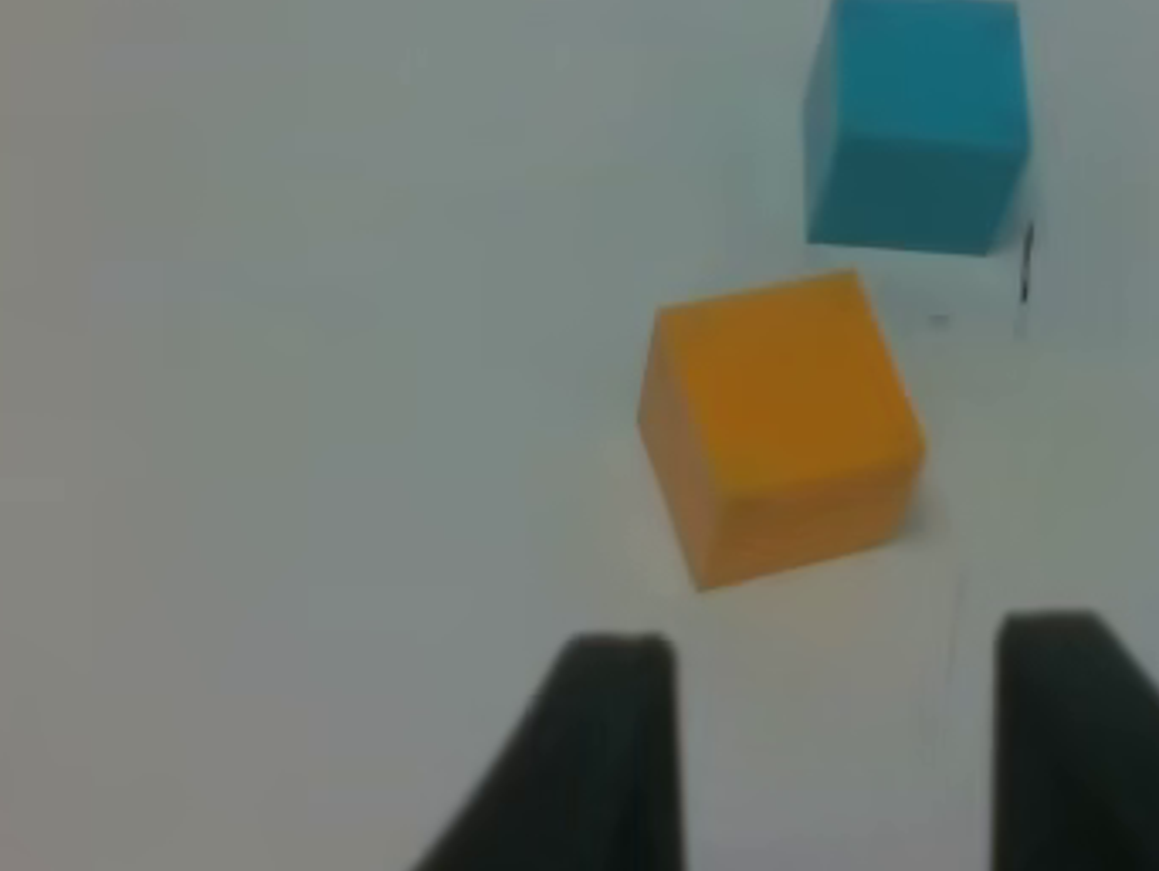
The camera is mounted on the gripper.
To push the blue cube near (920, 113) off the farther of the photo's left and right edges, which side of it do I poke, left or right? Right.
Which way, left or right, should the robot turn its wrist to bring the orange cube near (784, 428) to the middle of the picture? Right.
